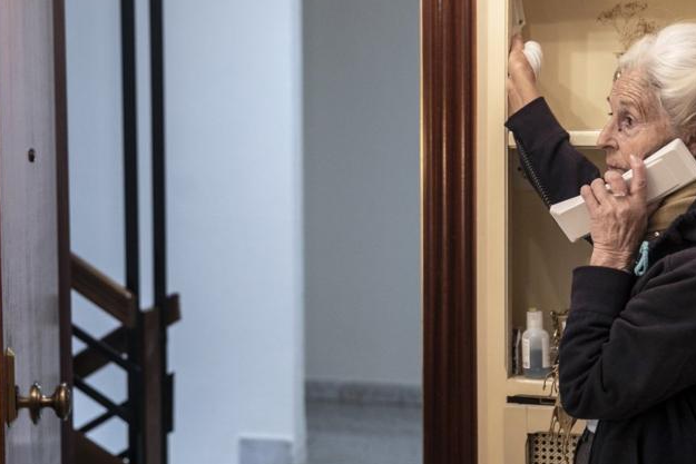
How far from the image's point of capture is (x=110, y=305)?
2.95 metres

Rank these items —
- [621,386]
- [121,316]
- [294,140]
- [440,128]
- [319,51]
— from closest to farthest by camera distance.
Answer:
1. [621,386]
2. [440,128]
3. [121,316]
4. [294,140]
5. [319,51]

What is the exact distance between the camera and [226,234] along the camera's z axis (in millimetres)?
4208

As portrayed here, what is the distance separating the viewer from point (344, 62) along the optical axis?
512cm

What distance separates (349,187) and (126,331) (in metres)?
2.35

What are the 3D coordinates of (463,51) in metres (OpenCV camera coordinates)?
(0.22, -0.34, 1.90)

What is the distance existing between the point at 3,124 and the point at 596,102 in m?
1.22

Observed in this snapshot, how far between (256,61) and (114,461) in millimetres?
1827

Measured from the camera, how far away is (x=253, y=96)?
162 inches

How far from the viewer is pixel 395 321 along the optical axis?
5211 millimetres

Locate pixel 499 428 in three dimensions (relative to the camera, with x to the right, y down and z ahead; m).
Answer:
(0.29, 0.38, 1.97)

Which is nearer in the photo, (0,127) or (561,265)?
(0,127)

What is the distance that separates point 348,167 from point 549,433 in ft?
10.9

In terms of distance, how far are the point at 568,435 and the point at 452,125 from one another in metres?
0.63

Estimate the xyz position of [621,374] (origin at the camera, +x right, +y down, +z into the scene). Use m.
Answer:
(0.39, 0.20, 1.45)

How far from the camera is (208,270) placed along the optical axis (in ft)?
13.9

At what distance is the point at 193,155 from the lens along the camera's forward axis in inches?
164

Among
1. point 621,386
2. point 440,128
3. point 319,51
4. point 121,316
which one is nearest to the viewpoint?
point 621,386

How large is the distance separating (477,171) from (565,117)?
0.31 metres

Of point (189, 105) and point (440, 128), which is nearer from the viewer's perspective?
point (440, 128)

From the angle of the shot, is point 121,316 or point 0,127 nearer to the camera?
point 0,127

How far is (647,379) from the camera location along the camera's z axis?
1428 mm

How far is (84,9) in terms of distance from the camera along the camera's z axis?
401cm
